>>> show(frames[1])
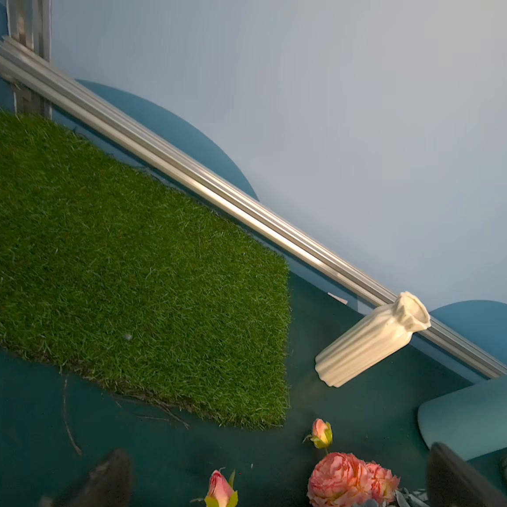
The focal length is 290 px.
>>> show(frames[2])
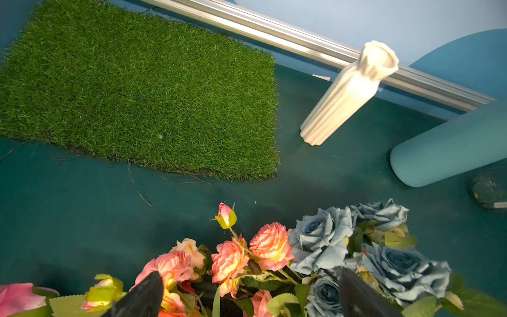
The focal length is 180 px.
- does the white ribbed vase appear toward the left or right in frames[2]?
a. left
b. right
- b
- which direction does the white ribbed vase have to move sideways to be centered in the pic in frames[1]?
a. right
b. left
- b
